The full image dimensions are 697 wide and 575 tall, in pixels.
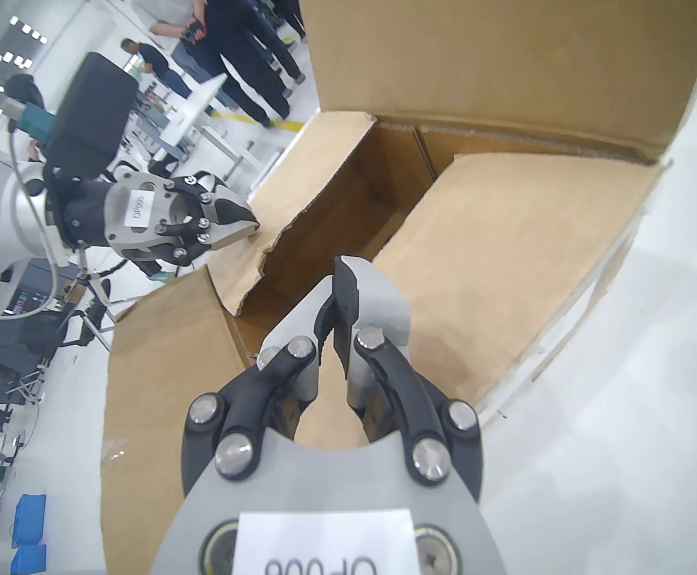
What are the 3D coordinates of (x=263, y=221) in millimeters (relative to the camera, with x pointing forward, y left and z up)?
(269, 75, 58)

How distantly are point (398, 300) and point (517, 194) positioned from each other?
9.5cm

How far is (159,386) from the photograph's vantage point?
20.7 cm

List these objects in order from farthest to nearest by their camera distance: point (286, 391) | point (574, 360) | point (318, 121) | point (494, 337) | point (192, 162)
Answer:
point (192, 162), point (318, 121), point (574, 360), point (494, 337), point (286, 391)

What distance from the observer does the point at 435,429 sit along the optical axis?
62 mm

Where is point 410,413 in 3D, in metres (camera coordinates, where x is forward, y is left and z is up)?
(0.065, -0.019, -0.034)

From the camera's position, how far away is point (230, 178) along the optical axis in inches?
99.32

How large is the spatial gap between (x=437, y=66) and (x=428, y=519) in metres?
0.213

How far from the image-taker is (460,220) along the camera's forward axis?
5.87 inches

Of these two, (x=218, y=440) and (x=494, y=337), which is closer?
(x=218, y=440)

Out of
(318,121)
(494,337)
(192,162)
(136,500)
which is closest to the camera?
(494,337)

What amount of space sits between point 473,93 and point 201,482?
0.207 metres

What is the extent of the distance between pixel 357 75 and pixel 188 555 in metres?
0.291

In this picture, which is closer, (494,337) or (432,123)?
(494,337)

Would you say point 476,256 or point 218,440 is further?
point 476,256

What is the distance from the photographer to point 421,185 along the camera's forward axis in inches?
10.53

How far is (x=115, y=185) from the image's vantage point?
0.214 meters

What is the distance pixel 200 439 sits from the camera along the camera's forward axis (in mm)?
62

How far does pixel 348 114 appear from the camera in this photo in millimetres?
258

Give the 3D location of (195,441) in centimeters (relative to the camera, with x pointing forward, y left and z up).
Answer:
(6.2, 3.4, -4.0)

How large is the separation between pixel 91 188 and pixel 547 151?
32.1cm

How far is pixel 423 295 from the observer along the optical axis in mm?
144

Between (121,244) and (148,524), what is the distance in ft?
0.636
